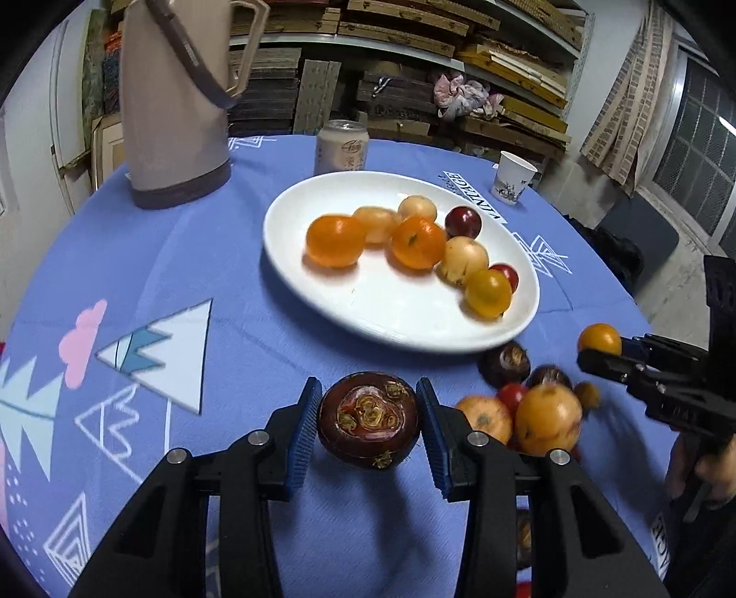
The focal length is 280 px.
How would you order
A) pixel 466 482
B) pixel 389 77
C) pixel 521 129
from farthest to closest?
pixel 521 129 → pixel 389 77 → pixel 466 482

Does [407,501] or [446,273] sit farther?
[446,273]

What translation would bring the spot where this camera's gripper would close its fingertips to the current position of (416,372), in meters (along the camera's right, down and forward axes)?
(0.033, 0.006, 0.058)

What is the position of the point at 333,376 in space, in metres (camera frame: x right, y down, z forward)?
(-0.023, 0.040, 0.177)

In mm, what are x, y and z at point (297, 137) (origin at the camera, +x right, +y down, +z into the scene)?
(-138, -341, 460)

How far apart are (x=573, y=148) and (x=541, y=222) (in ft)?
4.63

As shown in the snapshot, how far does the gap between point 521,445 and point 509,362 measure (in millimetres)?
67

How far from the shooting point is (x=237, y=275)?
0.22 meters

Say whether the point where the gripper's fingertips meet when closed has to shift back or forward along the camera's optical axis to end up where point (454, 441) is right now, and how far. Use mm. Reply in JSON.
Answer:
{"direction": "back", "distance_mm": 54}

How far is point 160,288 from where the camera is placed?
194 mm

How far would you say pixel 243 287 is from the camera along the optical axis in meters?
0.21

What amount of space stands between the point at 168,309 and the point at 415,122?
135.6 cm

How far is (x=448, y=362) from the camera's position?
0.20 m

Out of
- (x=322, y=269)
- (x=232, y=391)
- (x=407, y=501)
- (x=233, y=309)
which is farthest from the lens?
(x=322, y=269)

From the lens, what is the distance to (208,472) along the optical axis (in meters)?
0.06

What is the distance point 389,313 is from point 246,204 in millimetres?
221

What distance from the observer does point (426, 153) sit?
526mm

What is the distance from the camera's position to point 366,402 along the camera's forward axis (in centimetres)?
10.3

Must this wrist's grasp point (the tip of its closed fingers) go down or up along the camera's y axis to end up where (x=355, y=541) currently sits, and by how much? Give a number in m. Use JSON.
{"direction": "down", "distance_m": 0.085}

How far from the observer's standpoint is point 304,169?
37.2 cm

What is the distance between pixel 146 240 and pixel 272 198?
0.16 meters

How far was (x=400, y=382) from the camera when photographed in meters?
0.11

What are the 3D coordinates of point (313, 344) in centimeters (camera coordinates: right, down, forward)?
(-3.7, 2.1, 19.0)

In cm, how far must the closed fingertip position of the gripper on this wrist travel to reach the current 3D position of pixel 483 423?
7.1

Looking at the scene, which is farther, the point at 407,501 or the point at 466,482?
the point at 407,501

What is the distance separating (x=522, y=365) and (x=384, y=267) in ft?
0.46
